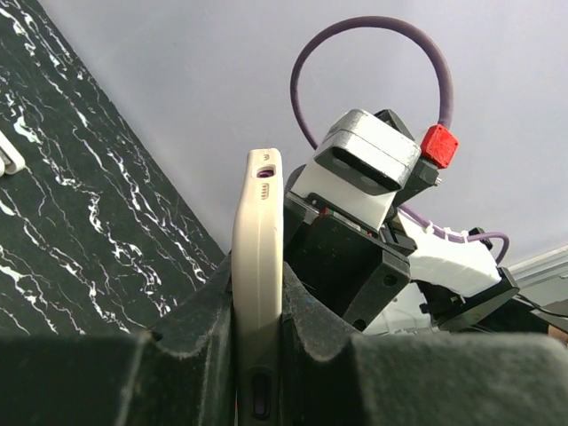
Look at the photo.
Comparing how far the spot at (264, 410) and the spot at (540, 183) are from the camera, the farther is the spot at (540, 183).
The range from the camera to the spot at (495, 224) is 78 cm.
For the spot at (143, 307) versus the spot at (259, 85), the deeper object is the spot at (259, 85).
The depth at the spot at (467, 203) is 76 cm.
Seen from the camera, the spot at (46, 148) lies at a depth of 50 cm.
The 3D distance between the spot at (540, 183) and the spot at (259, 85) comes to 55 cm.
